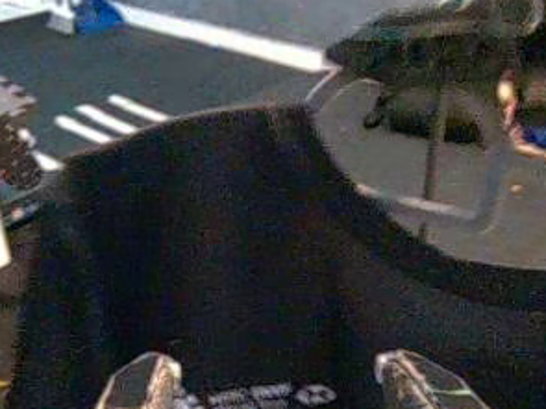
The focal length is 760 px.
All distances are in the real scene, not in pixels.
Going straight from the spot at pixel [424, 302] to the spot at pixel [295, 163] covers 75 mm.
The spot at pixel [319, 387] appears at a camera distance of 321 mm.
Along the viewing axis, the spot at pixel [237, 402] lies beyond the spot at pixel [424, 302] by 61 mm.
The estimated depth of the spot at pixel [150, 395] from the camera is 93 mm.
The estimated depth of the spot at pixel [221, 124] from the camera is 296 mm.
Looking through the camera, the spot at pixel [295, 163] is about 296 mm away.
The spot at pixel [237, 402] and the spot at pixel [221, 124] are 120 mm apart.
